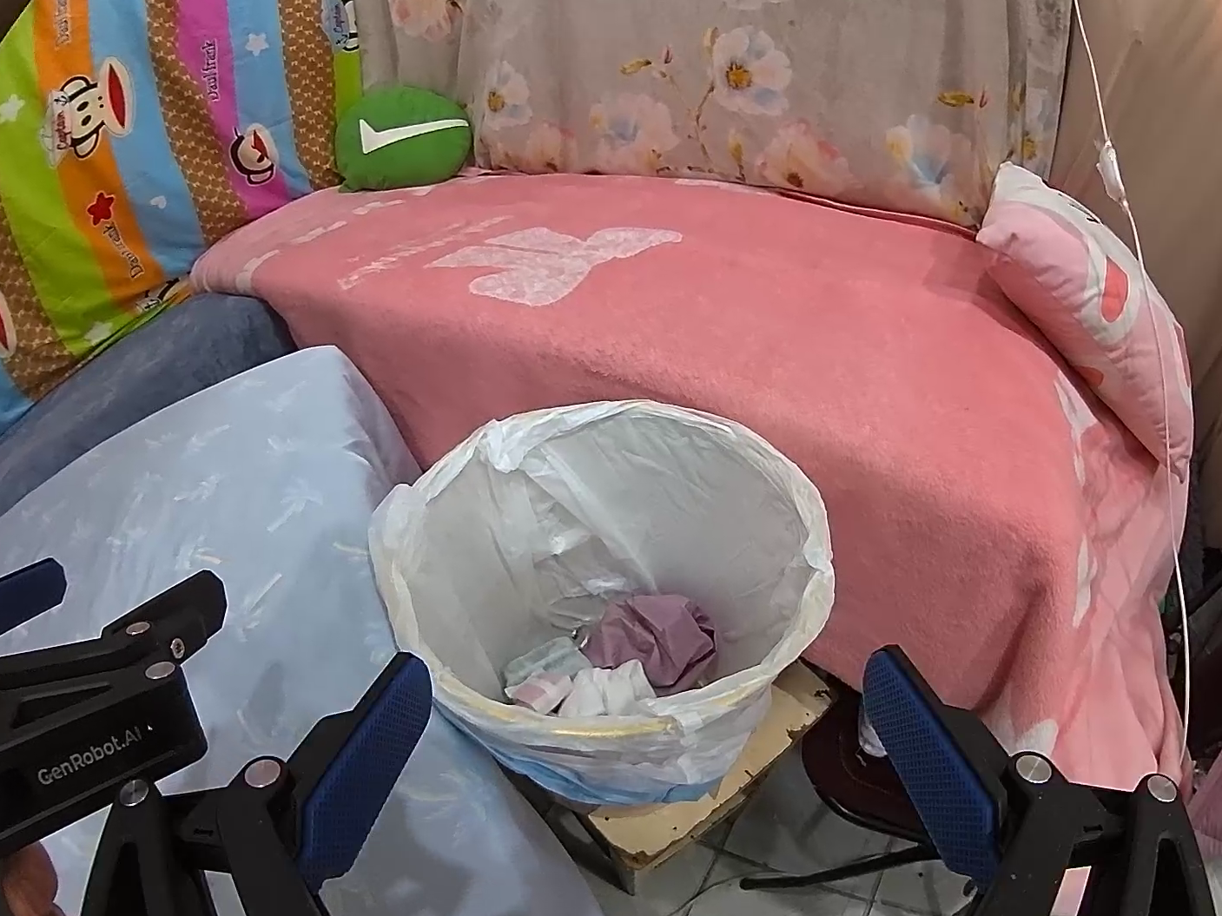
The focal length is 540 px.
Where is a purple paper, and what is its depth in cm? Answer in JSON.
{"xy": [662, 630], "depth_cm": 41.8}
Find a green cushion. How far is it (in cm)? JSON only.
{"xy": [386, 148], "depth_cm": 95.7}
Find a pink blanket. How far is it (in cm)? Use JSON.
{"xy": [1000, 517], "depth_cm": 29.4}
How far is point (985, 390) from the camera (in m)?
0.377
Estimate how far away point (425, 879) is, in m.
0.166
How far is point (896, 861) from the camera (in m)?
0.535
